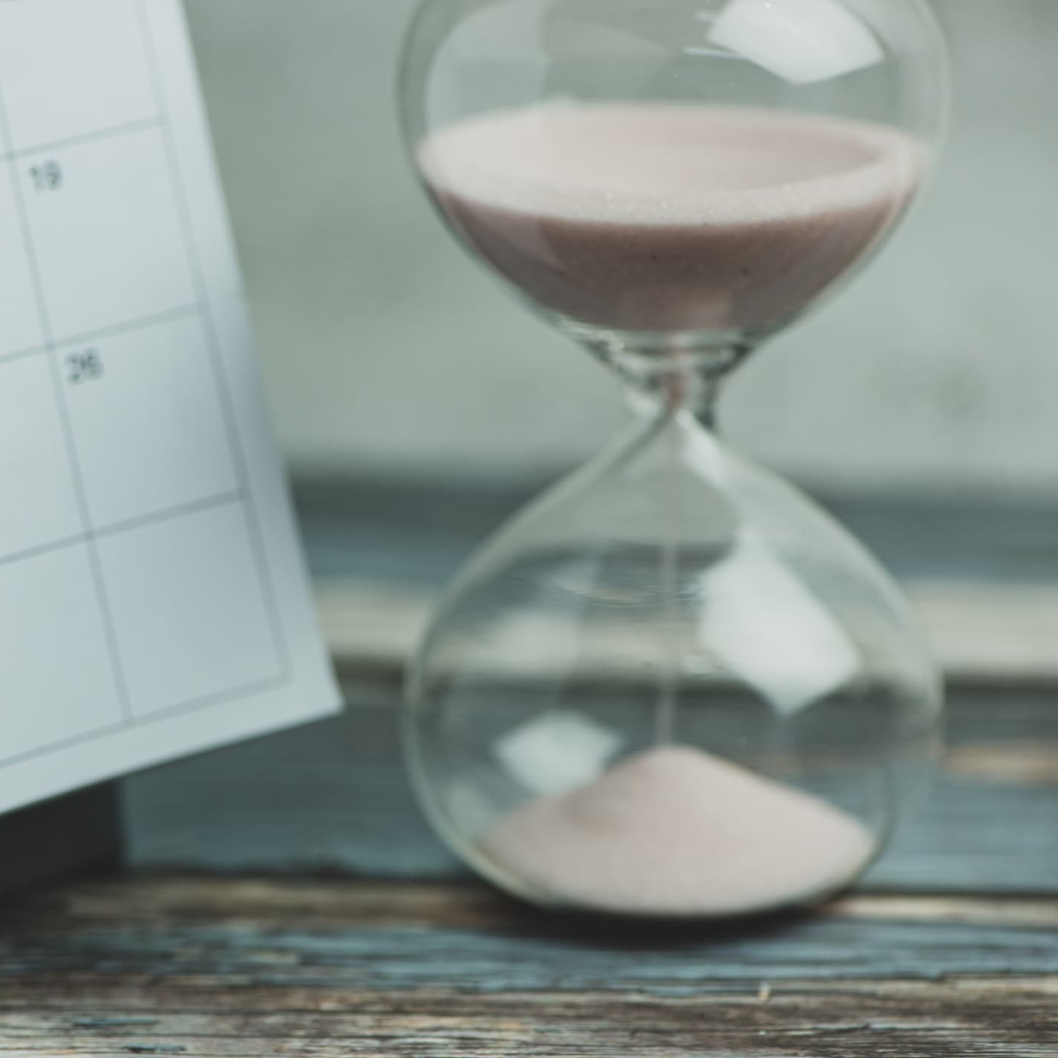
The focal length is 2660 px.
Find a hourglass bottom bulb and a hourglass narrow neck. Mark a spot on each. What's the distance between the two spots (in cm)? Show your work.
Hourglass bottom bulb: pixel (678, 841), depth ≈ 32.7 cm
Hourglass narrow neck: pixel (675, 379), depth ≈ 33.1 cm
Offset across the image ≈ 5.7 cm
Depth offset = 33.1 - 32.7 = 0.4 cm
Distance = √(offset across the image² + depth offset²) = √(5.7² + 0.4²) = 5.7 cm
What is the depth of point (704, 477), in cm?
33.7
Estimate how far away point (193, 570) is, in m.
0.336
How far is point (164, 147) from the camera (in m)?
0.335
